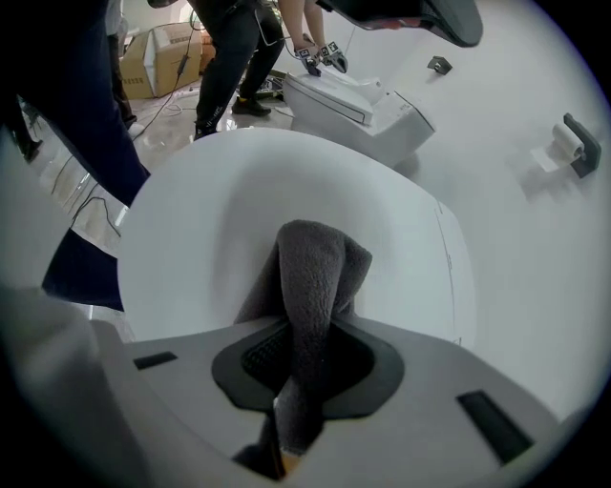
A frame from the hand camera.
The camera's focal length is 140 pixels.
> How much distance separates the camera from pixel 321,268?
A) 98 mm
B) 200 mm
A
> Compute the depth of pixel 417,214 in camera coordinates.
A) 118 mm
B) 235 mm
C) 166 mm
D) 83 mm
B
> Quick one: pixel 390,289 or pixel 306,225, which is farther out from the camera?
A) pixel 390,289
B) pixel 306,225
A
> Tell me the distance from the camera to pixel 268,136.
A) 300 mm
B) 167 mm
B
> What's the distance from my viewpoint to pixel 376,212?
A) 39 mm
B) 18 mm
C) 86 mm
D) 188 mm
D
> From the camera, how far is pixel 369,293?
A) 145 mm
B) 83 mm
A
> How far from pixel 390,289 is pixel 376,212?
A) 104 mm
B) 71 mm
C) 154 mm
A
